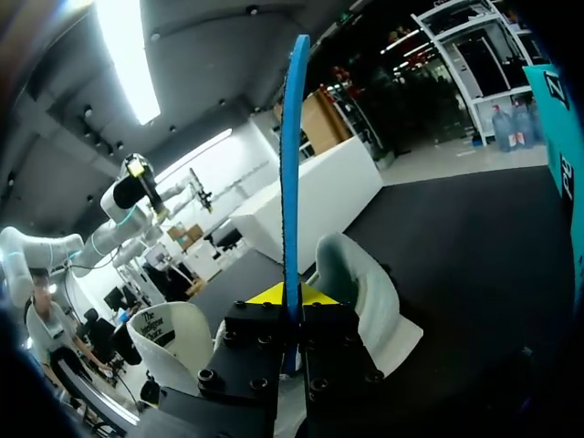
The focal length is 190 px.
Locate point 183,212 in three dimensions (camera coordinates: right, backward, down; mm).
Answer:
(-2498, -3908, -71)

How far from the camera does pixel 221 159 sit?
446.7 cm

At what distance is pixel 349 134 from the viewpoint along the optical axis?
3106 mm

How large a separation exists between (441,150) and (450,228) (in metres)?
2.904

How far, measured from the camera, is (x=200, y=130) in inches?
166.80

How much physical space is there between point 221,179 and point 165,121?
202.4cm

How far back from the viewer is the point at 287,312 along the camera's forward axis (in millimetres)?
90

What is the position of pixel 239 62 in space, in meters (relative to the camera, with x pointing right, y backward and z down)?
(-1.116, -2.957, -3.155)

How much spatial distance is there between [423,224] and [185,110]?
4.853m

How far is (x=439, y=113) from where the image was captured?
2.275 metres

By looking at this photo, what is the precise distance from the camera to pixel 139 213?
47.6cm

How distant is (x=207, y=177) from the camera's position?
4.342 m

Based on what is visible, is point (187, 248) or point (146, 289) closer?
point (146, 289)

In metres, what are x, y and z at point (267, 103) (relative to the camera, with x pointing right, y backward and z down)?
(-0.697, -4.587, -3.023)

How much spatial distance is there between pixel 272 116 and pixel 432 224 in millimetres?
5466

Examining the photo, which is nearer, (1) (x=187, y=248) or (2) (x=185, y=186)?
(2) (x=185, y=186)

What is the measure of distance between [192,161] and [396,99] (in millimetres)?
4758

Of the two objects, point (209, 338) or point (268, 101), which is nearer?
point (209, 338)

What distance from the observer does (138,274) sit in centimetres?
145.8

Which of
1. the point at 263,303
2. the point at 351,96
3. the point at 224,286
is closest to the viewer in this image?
the point at 263,303

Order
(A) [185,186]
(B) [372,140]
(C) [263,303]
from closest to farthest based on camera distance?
(C) [263,303] < (A) [185,186] < (B) [372,140]

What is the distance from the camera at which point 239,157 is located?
462.7 cm

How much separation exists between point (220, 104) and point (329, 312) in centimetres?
553.9
